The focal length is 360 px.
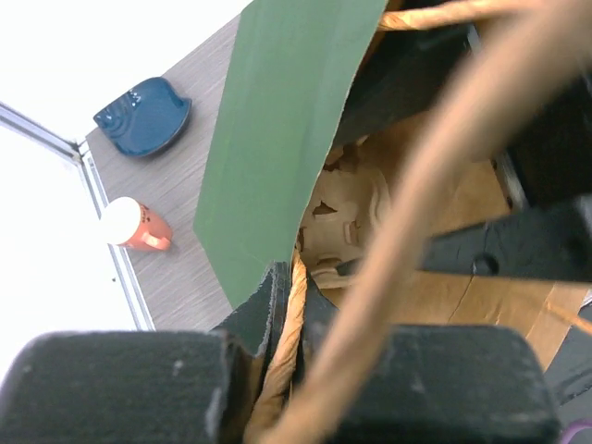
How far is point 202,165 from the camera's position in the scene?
596mm

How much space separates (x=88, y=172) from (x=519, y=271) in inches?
30.86

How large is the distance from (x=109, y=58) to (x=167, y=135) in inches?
8.15

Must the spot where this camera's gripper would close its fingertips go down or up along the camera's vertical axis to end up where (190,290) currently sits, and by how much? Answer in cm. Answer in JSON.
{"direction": "down", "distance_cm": 8.0}

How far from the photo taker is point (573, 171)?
10.2 centimetres

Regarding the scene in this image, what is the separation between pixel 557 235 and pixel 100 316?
61.1cm

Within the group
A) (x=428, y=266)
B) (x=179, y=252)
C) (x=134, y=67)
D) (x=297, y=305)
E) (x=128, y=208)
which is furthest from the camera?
(x=134, y=67)

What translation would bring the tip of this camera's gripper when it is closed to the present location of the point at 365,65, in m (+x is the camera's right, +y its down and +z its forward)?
(0.032, -0.085, 0.003)

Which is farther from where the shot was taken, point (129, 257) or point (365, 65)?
point (129, 257)

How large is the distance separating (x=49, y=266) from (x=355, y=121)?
540 mm

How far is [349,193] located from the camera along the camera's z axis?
0.877ft

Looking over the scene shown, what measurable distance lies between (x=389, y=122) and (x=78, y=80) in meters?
0.689

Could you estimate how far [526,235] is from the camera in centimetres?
10.4

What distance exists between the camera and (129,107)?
0.659 metres

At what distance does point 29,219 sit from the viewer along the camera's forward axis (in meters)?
0.550

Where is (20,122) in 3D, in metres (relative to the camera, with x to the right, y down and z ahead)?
(-0.502, -0.184, 0.653)

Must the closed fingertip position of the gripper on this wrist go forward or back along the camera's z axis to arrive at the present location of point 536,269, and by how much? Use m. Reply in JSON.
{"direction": "back", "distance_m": 0.046}

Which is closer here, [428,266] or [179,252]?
[428,266]

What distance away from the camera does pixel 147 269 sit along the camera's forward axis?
0.571 m

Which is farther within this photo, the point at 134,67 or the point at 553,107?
the point at 134,67

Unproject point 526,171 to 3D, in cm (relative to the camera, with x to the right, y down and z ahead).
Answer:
(8.3, -1.9, 13.1)

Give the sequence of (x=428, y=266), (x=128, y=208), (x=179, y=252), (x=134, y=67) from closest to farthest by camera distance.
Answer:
1. (x=428, y=266)
2. (x=128, y=208)
3. (x=179, y=252)
4. (x=134, y=67)

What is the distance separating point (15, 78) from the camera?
0.613 m

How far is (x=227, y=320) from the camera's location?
0.282 ft

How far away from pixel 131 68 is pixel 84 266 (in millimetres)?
386

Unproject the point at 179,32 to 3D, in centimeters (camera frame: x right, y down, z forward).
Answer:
(-22.3, -36.5, 68.7)

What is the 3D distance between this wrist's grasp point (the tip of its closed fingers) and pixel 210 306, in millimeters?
397
